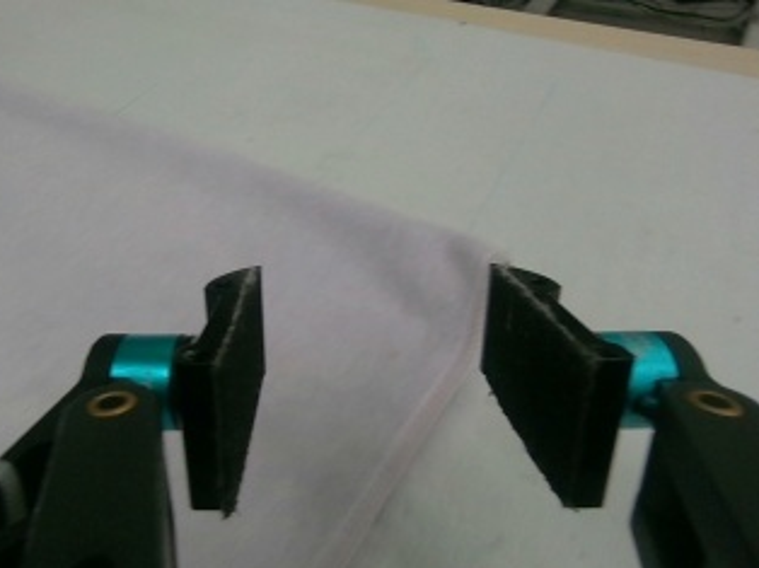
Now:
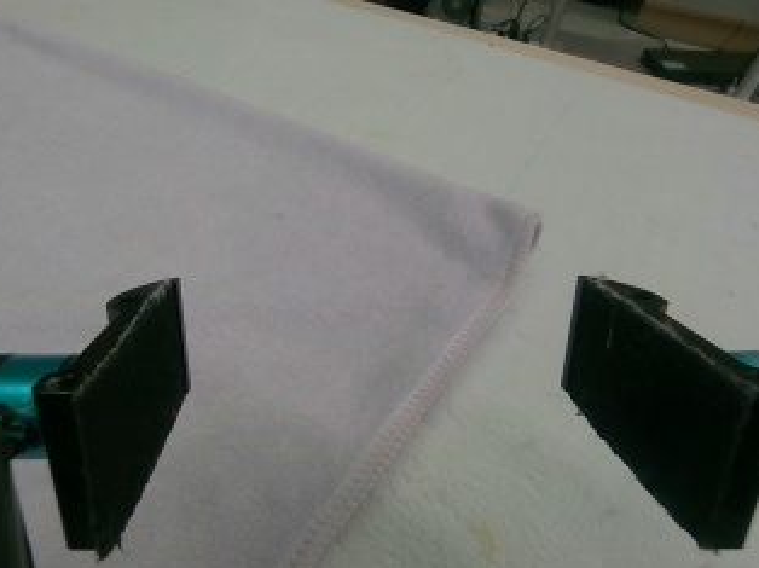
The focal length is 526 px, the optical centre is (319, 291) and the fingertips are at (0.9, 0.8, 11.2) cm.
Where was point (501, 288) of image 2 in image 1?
[463, 350]
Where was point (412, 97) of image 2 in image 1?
[373, 104]
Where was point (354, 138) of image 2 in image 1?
[305, 168]
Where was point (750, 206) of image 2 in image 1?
out of view
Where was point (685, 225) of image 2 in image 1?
[684, 233]
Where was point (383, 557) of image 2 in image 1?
out of view
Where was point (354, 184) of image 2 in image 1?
[302, 229]
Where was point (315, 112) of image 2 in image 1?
[265, 138]
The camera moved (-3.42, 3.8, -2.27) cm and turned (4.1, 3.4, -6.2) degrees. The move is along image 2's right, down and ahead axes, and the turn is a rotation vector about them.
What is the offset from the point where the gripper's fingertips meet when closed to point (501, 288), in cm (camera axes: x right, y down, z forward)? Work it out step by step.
Match in image 1: (463, 350)
Lens distortion: small
Corrected for the turn = (463, 350) rotated by (-4.1, -3.4, 6.2) degrees = (422, 401)
Parallax in y = 401 - 288 = 113 px
Pixels from centre = 401 - 291 = 110 px
Depth = (focal length * move down - pixels from centre * move ahead) / parallax = (526 * 3.8 - 110 * (-2.27)) / 113 = (1998.8 - (-249.7)) / 113 = 2248.5 / 113 = 19.9 cm
Right of the camera = (x - centre x) * depth / focal length = (501 - 319) * 19.9 / 526 = 6.9 cm
Down from the camera = (y - centre y) * depth / focal length = (288 - 291) * 19.9 / 526 = -0.1 cm
From the fingertips = (right, down, depth) - fingertips = (6.9, -0.1, 19.9) - (0.9, 0.8, 11.2) = (6.0, -0.9, 8.7) cm
Is that point where the fingertips would close? no
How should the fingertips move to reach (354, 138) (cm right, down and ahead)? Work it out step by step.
Match in image 1: (305, 168)
Lens distortion: small
Corrected for the turn = (305, 168) rotated by (-4.1, -3.4, 6.2) degrees = (285, 204)
Parallax in x = 285 - 354 = -69 px
Pixels from centre = 285 - 319 = -34 px
Depth = (focal length * move right - pixels from centre * move ahead) / parallax = (526 * (-3.42) - (-34) * (-2.27)) / (-69) = (-1798.92 - 77.18) / (-69) = -1876.1 / (-69) = 27.2 cm
Right of the camera = (x - centre x) * depth / focal length = (354 - 319) * 27.2 / 526 = 1.8 cm
Down from the camera = (y - centre y) * depth / focal length = (138 - 291) * 27.2 / 526 = -7.9 cm
From the fingertips = (right, down, depth) - fingertips = (1.8, -7.9, 27.2) - (0.9, 0.8, 11.2) = (0.9, -8.7, 16.0) cm
Is that point where the fingertips would close? no
